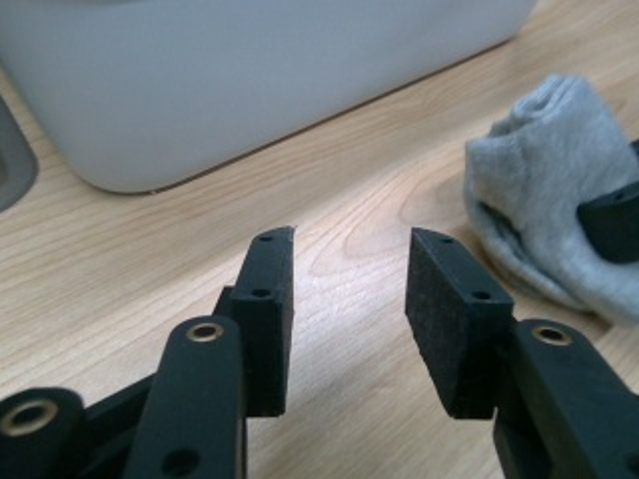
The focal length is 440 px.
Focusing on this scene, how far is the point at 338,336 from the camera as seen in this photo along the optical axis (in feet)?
0.45

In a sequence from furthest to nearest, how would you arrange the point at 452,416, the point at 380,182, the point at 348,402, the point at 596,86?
1. the point at 596,86
2. the point at 380,182
3. the point at 348,402
4. the point at 452,416

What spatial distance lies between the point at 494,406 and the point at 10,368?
4.98 inches

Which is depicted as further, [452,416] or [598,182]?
[598,182]

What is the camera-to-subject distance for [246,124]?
176 mm

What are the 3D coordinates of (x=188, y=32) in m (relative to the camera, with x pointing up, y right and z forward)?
(0.064, -0.040, 0.132)

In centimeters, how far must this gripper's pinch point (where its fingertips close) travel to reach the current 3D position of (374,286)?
3.9

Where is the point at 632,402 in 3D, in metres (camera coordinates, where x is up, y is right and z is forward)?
(-0.020, 0.039, 0.055)

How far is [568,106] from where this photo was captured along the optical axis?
0.417 feet

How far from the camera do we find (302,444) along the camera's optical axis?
11.5 cm

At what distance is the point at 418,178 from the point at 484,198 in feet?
0.15

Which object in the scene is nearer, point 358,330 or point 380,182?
point 358,330

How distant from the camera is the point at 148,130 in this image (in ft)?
0.48

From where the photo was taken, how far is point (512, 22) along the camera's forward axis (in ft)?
0.87

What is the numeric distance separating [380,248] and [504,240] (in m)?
0.04

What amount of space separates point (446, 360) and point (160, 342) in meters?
0.09

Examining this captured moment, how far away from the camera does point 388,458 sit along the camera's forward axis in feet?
0.37

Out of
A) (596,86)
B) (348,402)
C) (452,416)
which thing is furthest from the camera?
(596,86)

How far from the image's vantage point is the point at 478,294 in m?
0.07

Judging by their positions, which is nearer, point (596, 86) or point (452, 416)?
point (452, 416)

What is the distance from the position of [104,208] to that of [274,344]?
0.12 metres

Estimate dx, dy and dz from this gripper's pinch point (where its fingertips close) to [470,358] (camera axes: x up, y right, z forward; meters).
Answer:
(-0.013, 0.019, -0.040)

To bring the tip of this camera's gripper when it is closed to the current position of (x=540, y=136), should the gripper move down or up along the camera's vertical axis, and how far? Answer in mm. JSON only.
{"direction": "up", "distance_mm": 38}

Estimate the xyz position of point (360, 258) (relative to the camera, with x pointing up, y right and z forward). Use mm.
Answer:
(-7, 15, 158)

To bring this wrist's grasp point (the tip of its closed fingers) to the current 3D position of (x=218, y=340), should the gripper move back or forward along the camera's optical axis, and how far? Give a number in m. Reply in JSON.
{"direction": "back", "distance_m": 0.047}

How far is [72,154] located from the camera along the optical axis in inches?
6.09

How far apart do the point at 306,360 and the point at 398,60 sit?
0.512ft
